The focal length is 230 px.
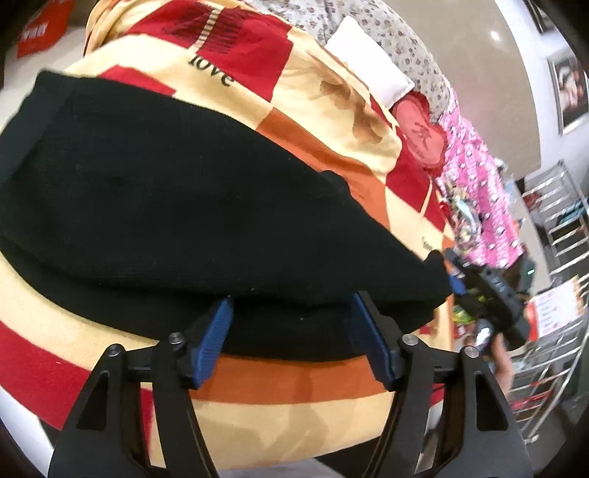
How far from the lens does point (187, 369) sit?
6.1 centimetres

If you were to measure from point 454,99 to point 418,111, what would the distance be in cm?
34.6

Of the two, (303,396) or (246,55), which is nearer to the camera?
(303,396)

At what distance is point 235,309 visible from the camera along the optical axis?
12.4 cm

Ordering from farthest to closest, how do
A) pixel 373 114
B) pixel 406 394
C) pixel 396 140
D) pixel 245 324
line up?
pixel 396 140 → pixel 373 114 → pixel 245 324 → pixel 406 394

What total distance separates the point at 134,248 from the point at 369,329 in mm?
116

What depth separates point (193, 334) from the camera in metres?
0.078

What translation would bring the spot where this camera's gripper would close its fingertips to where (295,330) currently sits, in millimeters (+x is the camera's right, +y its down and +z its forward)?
(2, 23, 6)

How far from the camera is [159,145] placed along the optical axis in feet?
0.378

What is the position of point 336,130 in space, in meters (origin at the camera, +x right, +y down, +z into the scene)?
(0.067, -0.165, 0.307)

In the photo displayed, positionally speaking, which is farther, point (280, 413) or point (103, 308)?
point (280, 413)

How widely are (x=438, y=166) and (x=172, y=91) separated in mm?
1111

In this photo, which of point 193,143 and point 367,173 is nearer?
point 193,143

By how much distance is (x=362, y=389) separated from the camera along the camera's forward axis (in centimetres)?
18.5

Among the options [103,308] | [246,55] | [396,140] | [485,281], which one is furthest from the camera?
[396,140]

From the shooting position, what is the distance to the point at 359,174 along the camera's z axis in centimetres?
32.4

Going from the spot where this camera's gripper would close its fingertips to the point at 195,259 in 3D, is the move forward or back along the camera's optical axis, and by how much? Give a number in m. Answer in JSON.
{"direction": "back", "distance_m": 0.027}

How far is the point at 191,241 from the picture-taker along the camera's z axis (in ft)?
0.353

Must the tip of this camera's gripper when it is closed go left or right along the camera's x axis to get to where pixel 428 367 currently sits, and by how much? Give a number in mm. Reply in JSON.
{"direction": "right", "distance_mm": 47}

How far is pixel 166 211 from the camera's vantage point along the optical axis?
0.107 metres

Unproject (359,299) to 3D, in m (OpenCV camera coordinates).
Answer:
(0.034, 0.030, 0.108)

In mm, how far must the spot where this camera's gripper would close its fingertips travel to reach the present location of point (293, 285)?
9

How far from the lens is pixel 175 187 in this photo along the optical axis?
0.114 meters

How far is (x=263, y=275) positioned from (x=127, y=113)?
145mm

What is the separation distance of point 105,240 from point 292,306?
0.377ft

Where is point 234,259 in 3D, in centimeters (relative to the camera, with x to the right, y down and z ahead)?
(-2.9, 1.0, 11.4)
